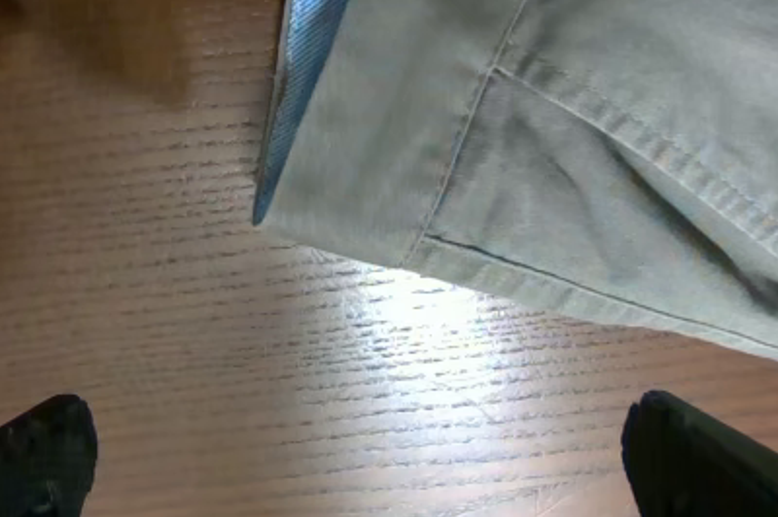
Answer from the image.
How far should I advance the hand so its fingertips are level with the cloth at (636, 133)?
Still 3.1in.
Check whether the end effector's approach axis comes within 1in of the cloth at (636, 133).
no
